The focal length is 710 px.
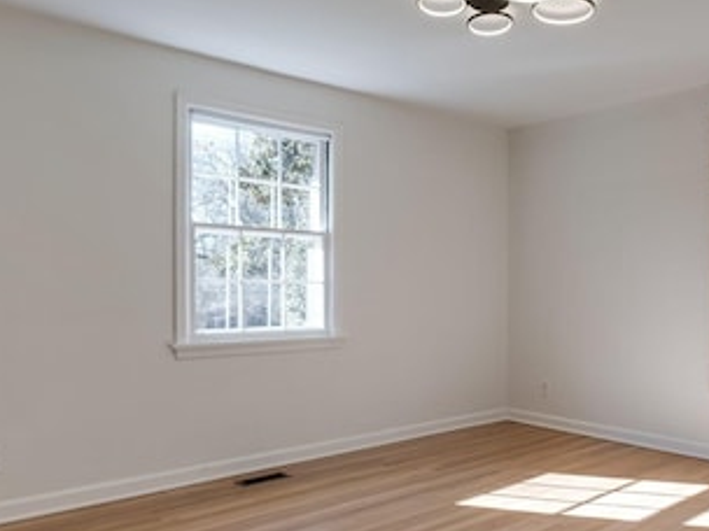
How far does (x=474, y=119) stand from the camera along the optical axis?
5.69 m

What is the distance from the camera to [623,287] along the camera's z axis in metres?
4.98

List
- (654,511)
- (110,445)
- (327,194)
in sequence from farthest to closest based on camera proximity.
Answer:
(327,194) > (110,445) > (654,511)

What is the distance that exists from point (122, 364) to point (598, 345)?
325 centimetres

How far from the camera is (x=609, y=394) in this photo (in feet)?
16.6

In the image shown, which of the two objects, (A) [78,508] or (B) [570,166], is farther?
(B) [570,166]

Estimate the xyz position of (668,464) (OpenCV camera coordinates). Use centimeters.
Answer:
(201, 128, 428)

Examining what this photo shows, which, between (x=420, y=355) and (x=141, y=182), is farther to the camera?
(x=420, y=355)

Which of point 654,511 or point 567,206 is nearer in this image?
point 654,511

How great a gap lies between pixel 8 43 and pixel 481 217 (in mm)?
3414

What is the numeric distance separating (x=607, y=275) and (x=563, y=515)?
222cm

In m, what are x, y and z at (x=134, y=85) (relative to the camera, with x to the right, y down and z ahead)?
(-1.17, -0.99, 4.20)

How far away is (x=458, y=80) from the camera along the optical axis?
462 cm

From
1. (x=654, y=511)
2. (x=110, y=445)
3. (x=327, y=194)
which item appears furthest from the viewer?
(x=327, y=194)

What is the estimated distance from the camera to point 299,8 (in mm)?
3557

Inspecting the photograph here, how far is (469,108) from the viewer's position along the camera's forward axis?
5.34 m

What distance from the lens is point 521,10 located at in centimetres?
346

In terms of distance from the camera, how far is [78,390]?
4.00 metres

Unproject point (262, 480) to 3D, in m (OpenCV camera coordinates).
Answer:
(-0.51, 1.27, 4.31)

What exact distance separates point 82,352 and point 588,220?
3504mm

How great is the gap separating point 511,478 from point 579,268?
191 cm

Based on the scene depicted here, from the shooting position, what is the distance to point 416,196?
17.7ft

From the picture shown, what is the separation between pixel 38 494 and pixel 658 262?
3.95 metres
